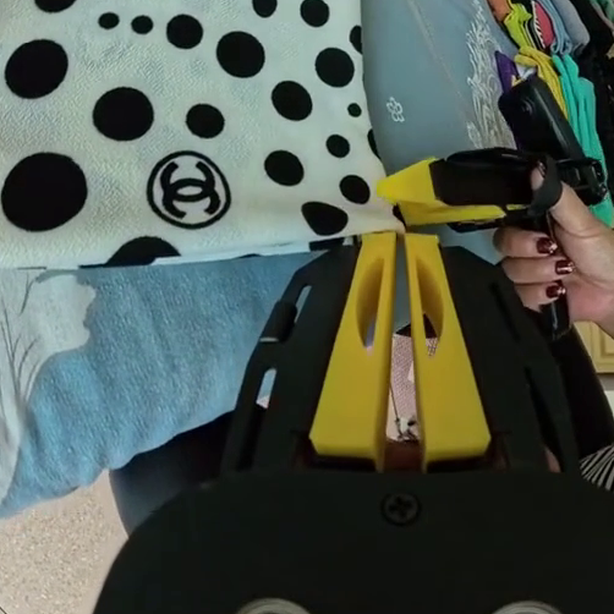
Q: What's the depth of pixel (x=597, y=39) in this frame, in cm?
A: roughly 78.0 cm
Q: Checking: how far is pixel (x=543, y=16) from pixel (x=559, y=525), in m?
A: roughly 1.658 m
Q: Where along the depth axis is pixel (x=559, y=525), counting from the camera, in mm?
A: roughly 41 mm
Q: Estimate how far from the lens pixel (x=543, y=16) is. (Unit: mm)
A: roughly 810 mm
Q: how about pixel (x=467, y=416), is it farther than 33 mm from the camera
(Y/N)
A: Y
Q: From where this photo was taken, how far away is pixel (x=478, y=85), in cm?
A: roughly 51.0 cm
